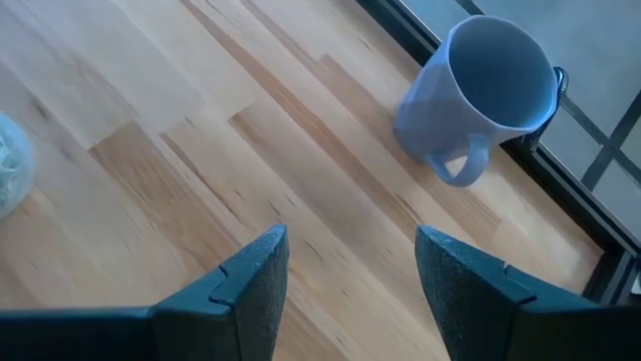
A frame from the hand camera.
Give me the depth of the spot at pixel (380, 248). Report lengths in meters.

0.265 meters, roughly.

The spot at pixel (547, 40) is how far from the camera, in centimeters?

The camera is 172.2 centimeters from the spot at pixel (547, 40).

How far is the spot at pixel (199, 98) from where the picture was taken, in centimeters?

Estimated at 26.2 centimeters.

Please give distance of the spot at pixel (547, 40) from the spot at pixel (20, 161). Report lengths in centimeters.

218.5 centimeters

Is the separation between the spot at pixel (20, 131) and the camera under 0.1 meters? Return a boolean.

False

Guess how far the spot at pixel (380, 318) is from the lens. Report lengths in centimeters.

25.0 centimeters or so.

